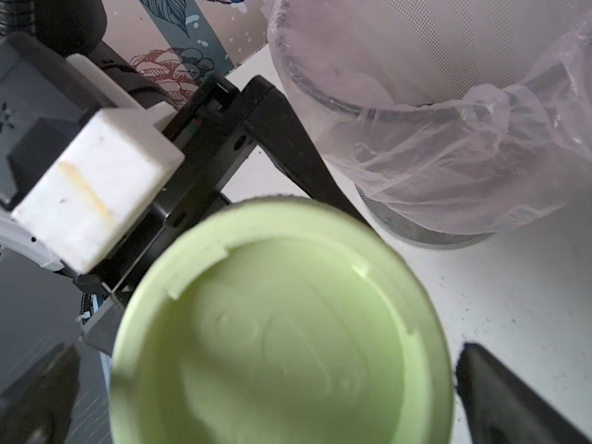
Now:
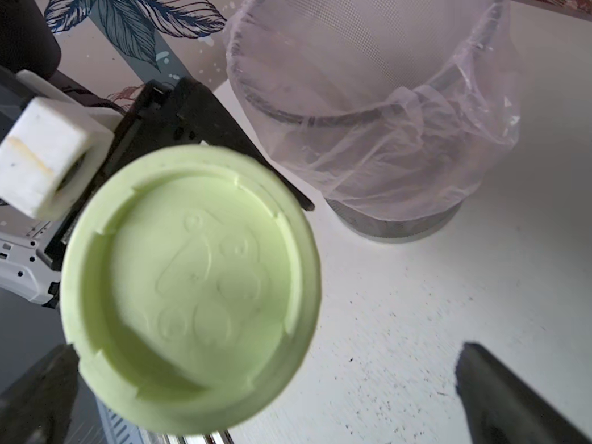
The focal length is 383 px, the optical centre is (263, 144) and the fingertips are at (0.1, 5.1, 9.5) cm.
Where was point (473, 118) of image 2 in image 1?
[572, 131]
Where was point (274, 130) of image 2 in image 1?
[321, 118]
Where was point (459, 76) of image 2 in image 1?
[563, 78]
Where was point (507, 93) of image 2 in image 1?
out of view
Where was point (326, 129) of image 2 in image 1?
[389, 125]
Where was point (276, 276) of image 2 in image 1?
[383, 379]
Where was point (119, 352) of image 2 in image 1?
out of view
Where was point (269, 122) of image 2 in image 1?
[316, 108]
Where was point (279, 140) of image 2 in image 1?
[325, 130]
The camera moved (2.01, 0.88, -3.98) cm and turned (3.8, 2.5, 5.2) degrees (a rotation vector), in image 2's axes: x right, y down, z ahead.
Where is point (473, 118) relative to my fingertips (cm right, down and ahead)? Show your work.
Match in image 1: (572, 131)
Lens distortion: small
With the camera's turn undone = (572, 131) rotated by (-3.8, -2.5, -5.2) degrees = (543, 130)
Shift in x = 543 − 473 = 70 px
Pixels from centre = 543 − 263 = 280 px
Depth = (focal length × move right − pixels from centre × move ahead) ÷ shift = (383 × 2.01 − 280 × (-3.98)) ÷ 70 = (769.83 − (-1114.4)) ÷ 70 = 1884.23 ÷ 70 = 26.9 cm
Right of the camera = (x − centre x) × depth ÷ focal length = (473 − 263) × 26.9 ÷ 383 = 14.7 cm
Down from the camera = (y − centre y) × depth ÷ focal length = (118 − 144) × 26.9 ÷ 383 = -1.8 cm
From the fingertips = (right, down, depth) − fingertips = (14.7, -1.8, 26.9) − (0.1, 5.1, 9.5) = (14.6, -6.9, 17.4) cm
Between the fingers? no
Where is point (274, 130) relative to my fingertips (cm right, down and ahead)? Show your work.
Match in image 1: (321, 118)
Lens distortion: small
With the camera's turn undone = (321, 118) rotated by (-3.8, -2.5, -5.2) degrees = (302, 139)
Shift in x = 302 − 274 = 28 px
Pixels from centre = 302 − 263 = 39 px
Depth = (focal length × move right − pixels from centre × move ahead) ÷ shift = (383 × 2.01 − 39 × (-3.98)) ÷ 28 = (769.83 − (-155.22)) ÷ 28 = 925.05 ÷ 28 = 33.0 cm
Right of the camera = (x − centre x) × depth ÷ focal length = (274 − 263) × 33.0 ÷ 383 = 0.9 cm
Down from the camera = (y − centre y) × depth ÷ focal length = (130 − 144) × 33.0 ÷ 383 = -1.2 cm
From the fingertips = (right, down, depth) − fingertips = (0.9, -1.2, 33.0) − (0.1, 5.1, 9.5) = (0.8, -6.3, 23.5) cm
Between the fingers? no
